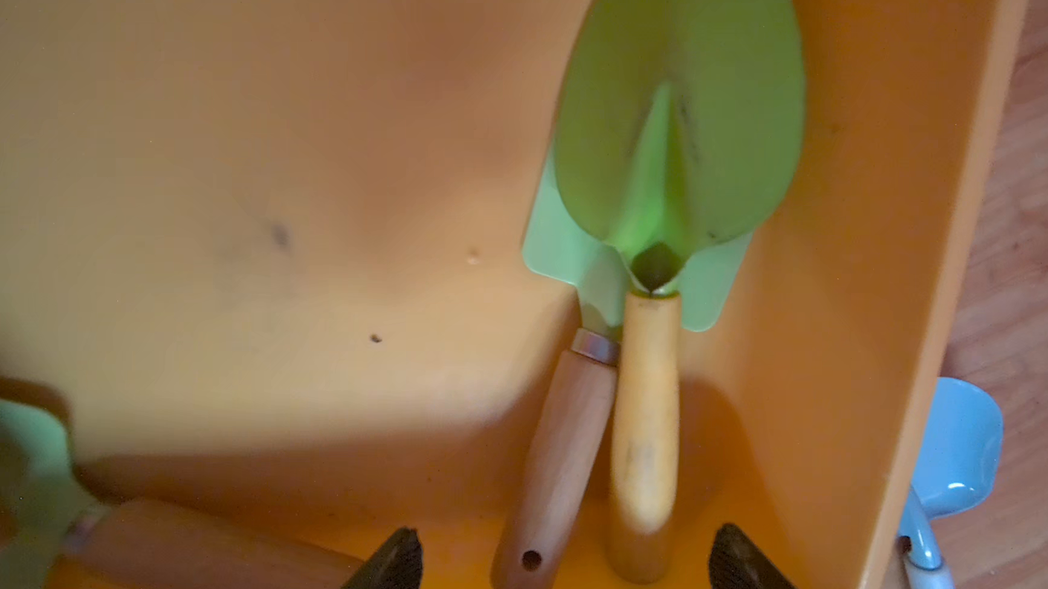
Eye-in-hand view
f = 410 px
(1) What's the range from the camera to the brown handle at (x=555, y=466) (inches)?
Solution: approx. 5.5 inches
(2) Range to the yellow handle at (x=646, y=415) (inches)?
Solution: approx. 5.3 inches
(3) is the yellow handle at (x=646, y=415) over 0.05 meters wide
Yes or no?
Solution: no
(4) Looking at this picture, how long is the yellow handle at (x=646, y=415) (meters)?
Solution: approx. 0.104 meters
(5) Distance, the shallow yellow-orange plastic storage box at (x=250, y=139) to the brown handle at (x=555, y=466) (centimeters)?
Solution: approx. 13.3 centimeters
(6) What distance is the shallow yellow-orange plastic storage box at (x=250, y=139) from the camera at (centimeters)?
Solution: approx. 12.0 centimeters
